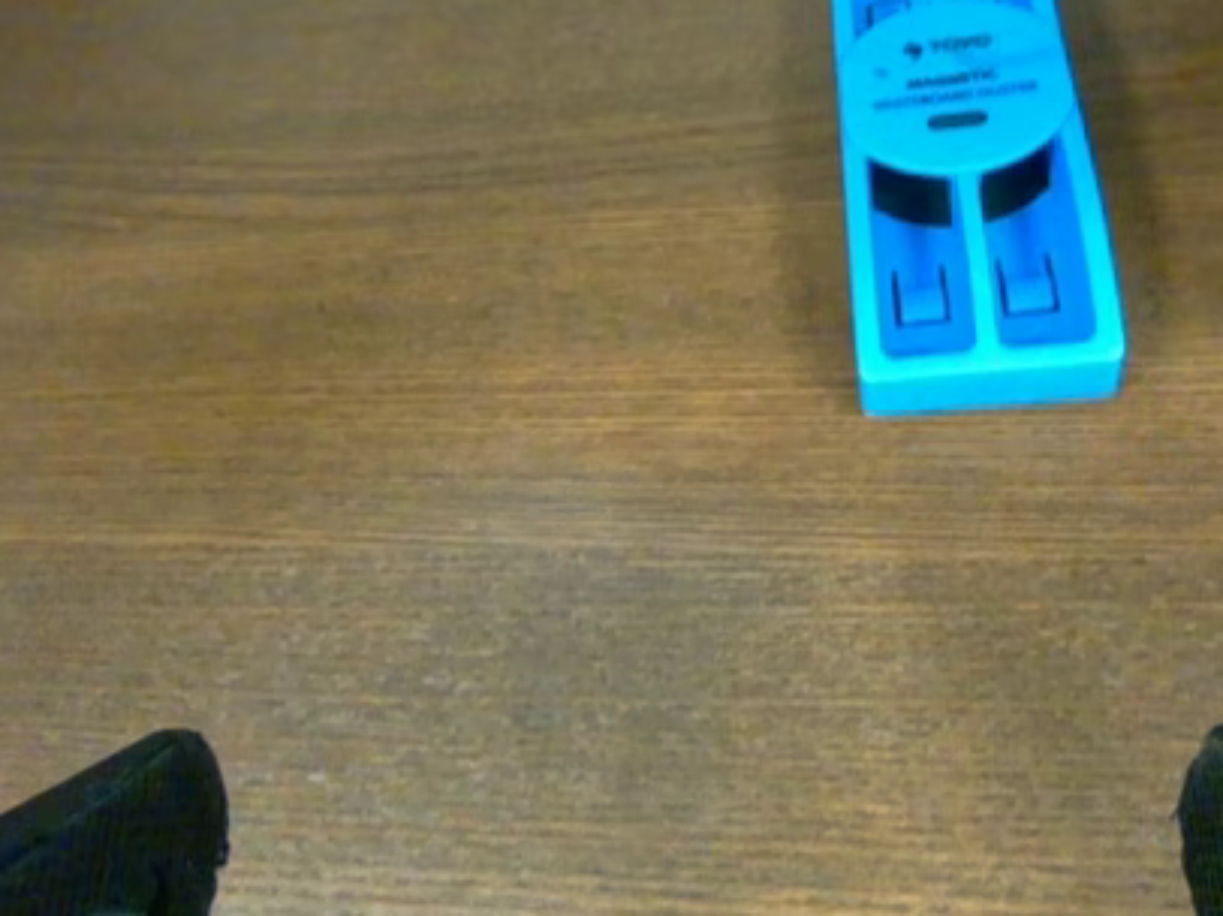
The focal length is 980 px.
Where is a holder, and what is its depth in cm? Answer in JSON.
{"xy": [971, 173], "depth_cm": 20.8}
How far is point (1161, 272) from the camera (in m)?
0.216
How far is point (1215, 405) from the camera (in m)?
0.199
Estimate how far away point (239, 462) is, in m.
0.243
